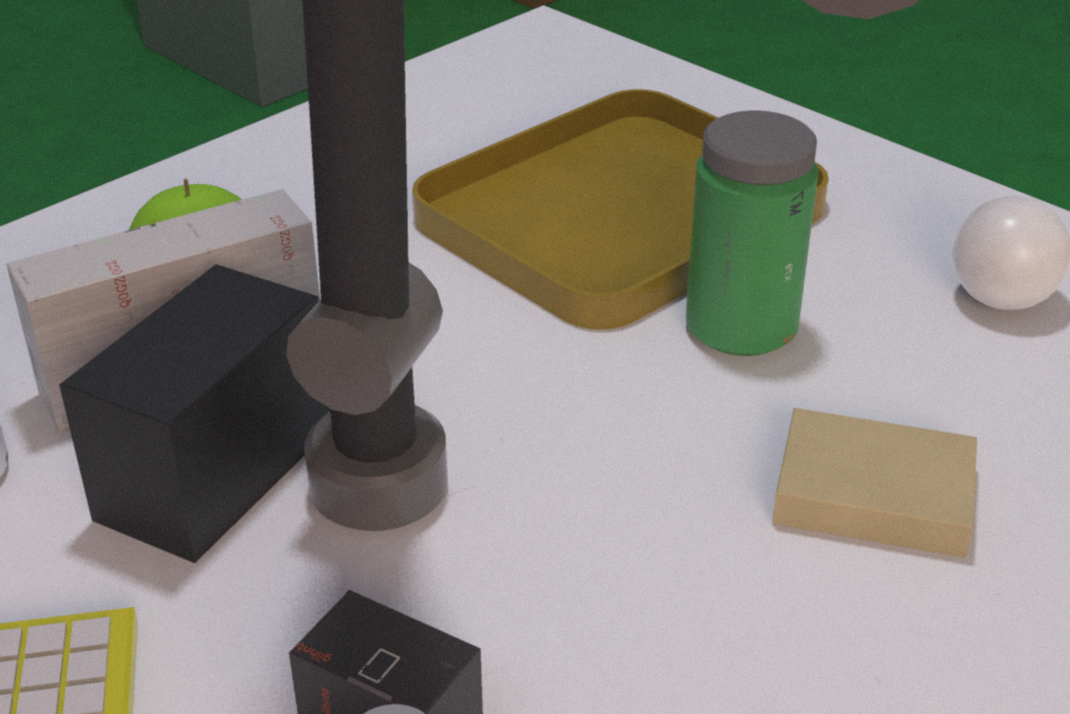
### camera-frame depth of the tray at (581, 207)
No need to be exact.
972 mm

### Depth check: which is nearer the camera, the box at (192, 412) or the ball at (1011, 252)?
the box

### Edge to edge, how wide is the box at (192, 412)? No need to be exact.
107 mm

